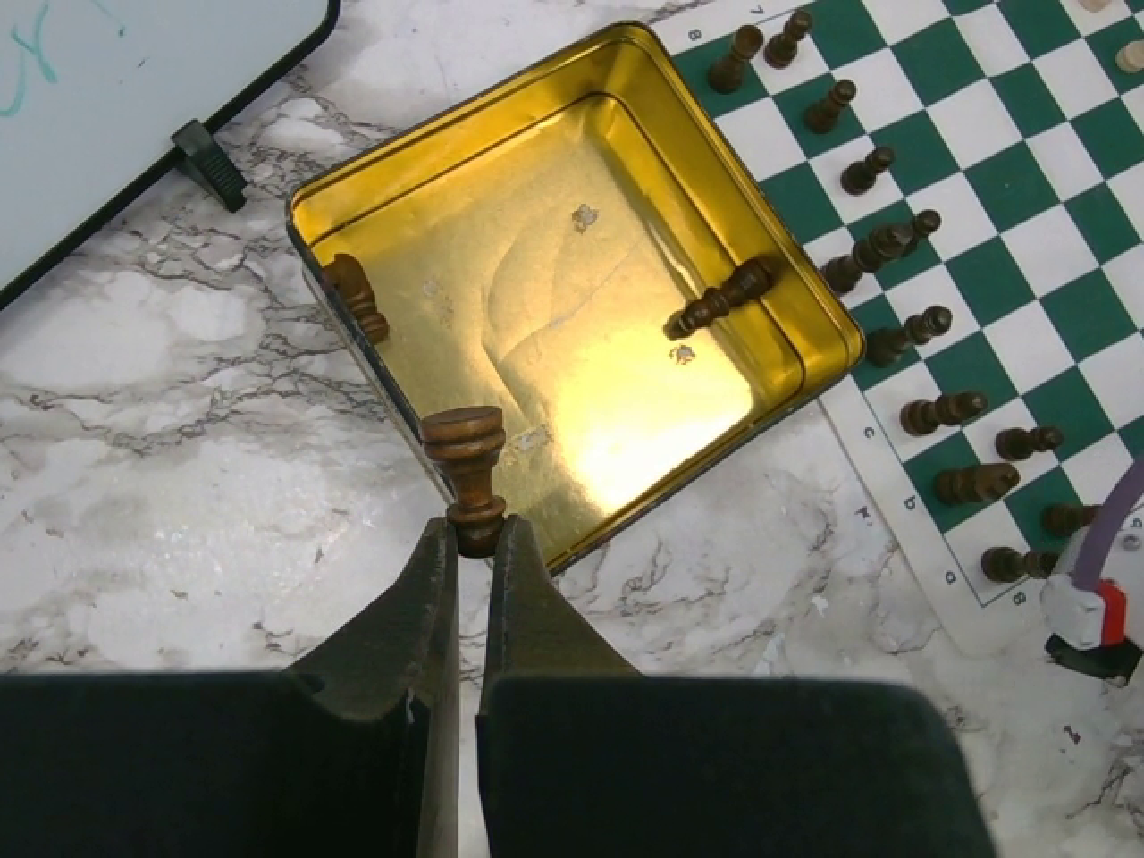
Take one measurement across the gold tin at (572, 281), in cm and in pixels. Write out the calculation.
Actual size ≈ 17.3 cm
Opposite edges: (390, 406), (743, 164)
Size in the image = √((743 − 390)² + (406 − 164)²) = 428 px
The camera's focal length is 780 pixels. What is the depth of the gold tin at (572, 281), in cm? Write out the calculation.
Distance from the camera = focal length × actual size ÷ size in the image = 780 × 17.3 ÷ 428 = 31.5 cm
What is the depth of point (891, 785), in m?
0.031
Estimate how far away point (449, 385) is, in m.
0.332
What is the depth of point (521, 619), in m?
0.093
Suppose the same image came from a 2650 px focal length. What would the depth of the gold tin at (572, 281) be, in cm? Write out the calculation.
Distance from the camera = focal length × actual size ÷ size in the image = 2650 × 17.3 ÷ 428 = 107.1 cm
